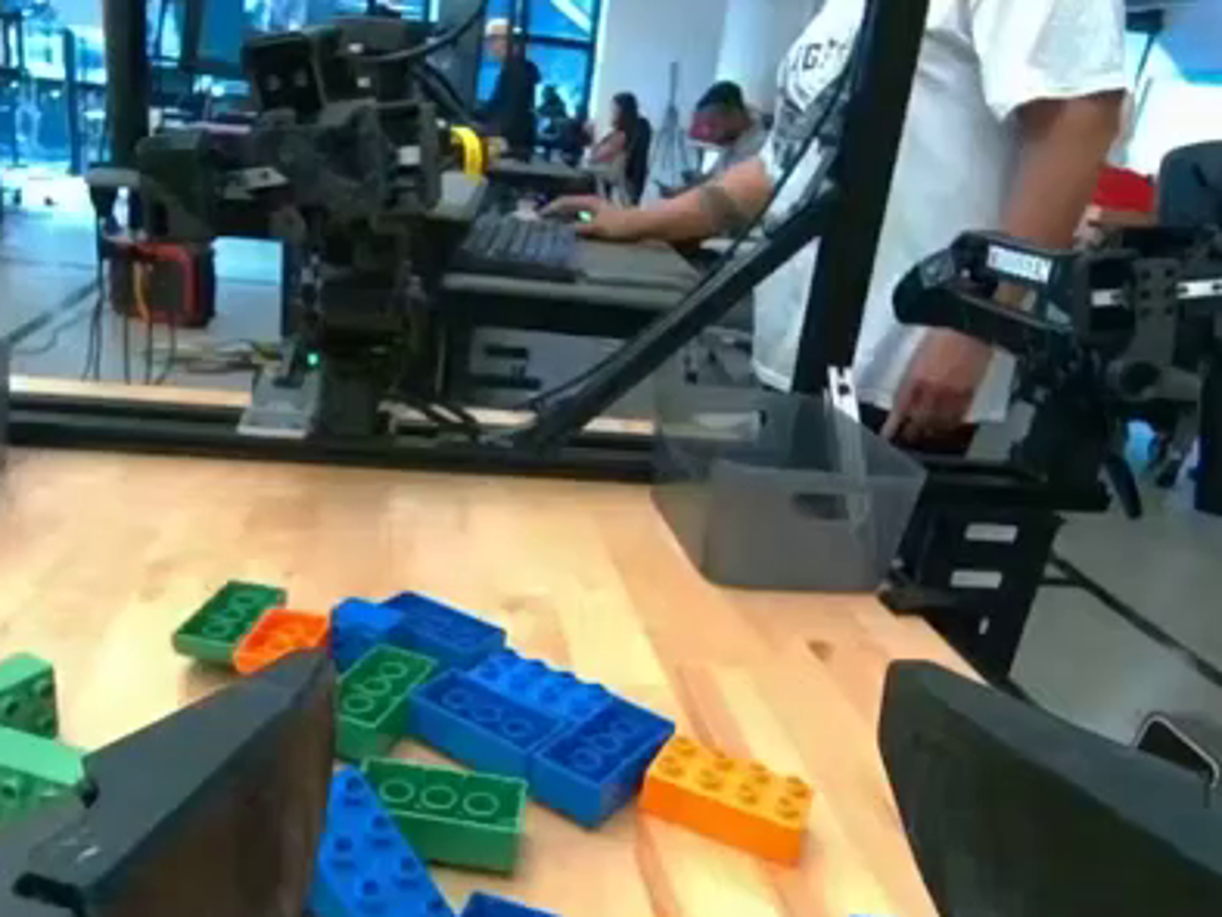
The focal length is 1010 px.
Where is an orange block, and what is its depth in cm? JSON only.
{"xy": [716, 791], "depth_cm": 41.0}
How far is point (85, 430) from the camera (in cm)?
74.7
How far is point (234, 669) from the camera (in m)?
0.48
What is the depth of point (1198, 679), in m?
2.48
